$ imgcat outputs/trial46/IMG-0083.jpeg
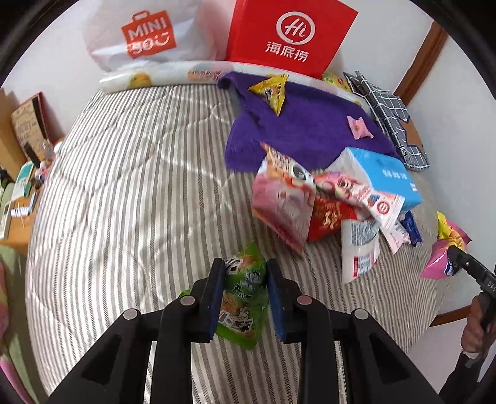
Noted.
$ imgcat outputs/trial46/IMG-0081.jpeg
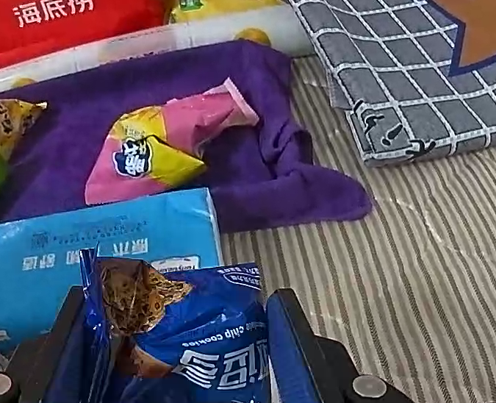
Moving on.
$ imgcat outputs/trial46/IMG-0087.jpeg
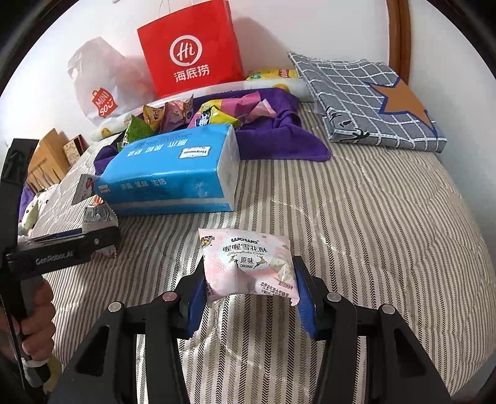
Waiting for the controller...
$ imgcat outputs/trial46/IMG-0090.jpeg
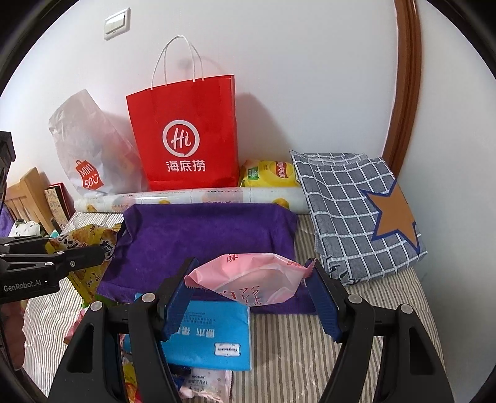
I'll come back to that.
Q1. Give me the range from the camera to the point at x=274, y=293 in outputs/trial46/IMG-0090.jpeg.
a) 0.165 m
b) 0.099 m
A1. b) 0.099 m

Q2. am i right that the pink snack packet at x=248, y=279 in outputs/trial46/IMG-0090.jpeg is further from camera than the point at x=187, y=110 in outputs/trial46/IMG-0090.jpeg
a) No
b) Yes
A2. a) No

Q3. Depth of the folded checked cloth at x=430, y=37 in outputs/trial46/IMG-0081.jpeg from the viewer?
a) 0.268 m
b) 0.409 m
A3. b) 0.409 m

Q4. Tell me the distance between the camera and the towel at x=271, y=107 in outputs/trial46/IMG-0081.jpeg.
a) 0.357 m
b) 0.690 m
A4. a) 0.357 m

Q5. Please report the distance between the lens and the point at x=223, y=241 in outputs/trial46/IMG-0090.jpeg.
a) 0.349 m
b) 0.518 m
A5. a) 0.349 m

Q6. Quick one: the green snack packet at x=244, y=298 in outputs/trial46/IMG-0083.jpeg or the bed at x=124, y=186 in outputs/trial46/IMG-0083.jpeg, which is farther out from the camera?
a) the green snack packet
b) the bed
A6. b) the bed

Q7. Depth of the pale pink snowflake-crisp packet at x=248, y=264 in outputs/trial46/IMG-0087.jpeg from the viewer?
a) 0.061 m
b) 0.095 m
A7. b) 0.095 m

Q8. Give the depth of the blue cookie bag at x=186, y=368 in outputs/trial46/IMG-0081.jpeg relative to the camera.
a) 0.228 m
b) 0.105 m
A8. b) 0.105 m

